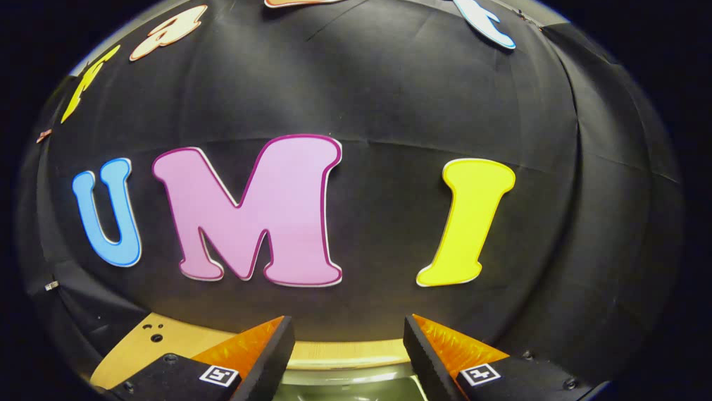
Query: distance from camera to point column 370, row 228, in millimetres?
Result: It's about 373 millimetres away.
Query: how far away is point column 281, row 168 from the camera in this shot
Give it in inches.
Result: The camera is 12.9 inches from point column 281, row 168.
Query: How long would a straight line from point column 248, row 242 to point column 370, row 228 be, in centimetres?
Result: Somewhere around 21.7 centimetres.
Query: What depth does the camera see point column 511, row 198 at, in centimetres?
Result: The depth is 37.5 centimetres.
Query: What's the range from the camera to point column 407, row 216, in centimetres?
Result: Estimated at 37.1 centimetres.
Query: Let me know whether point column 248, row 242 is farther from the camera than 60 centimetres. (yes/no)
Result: No
